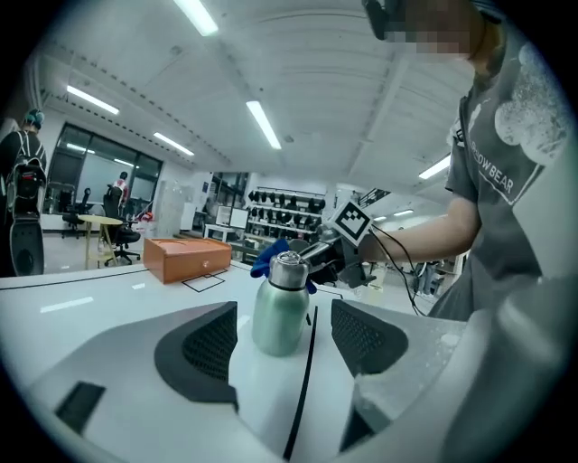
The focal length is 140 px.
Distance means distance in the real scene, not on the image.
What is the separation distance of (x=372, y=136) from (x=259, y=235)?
3.250 meters

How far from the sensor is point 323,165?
340.9 centimetres

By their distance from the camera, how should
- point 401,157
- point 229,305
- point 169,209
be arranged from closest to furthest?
point 229,305 → point 401,157 → point 169,209

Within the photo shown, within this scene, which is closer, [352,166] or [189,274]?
[189,274]

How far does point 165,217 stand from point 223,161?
258.7 centimetres

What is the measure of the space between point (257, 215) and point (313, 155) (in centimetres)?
208.8

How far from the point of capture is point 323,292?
406mm

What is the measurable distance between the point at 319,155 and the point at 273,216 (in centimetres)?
190.8

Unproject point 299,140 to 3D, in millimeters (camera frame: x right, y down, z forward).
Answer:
(246, -1991, 2595)

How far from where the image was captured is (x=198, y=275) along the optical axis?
33.0 cm

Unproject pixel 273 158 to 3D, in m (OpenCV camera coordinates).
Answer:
(-0.408, -2.074, 3.502)

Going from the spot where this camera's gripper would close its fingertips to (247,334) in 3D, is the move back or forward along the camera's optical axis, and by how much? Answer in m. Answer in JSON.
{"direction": "forward", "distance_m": 0.076}

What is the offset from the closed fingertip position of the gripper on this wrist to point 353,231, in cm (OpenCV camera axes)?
(10.4, -5.6, 10.9)

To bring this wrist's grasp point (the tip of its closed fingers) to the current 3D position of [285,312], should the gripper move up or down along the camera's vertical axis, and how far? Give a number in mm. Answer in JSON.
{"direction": "down", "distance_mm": 43}

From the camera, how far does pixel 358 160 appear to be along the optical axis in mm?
2641

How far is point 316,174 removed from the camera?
378.5cm

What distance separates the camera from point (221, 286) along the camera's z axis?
319 mm

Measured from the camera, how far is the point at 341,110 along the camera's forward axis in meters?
1.604

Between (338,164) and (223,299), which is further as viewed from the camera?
(338,164)

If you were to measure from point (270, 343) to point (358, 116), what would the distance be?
2.709 meters

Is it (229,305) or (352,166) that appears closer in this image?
(229,305)

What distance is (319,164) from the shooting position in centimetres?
339.3

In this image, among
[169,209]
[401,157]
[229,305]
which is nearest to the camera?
[229,305]

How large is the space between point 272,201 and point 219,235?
5.188 ft

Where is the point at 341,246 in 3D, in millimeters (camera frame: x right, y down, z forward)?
(91, 22, 221)

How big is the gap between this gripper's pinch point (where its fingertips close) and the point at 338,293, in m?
0.368

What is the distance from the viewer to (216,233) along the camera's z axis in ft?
10.567
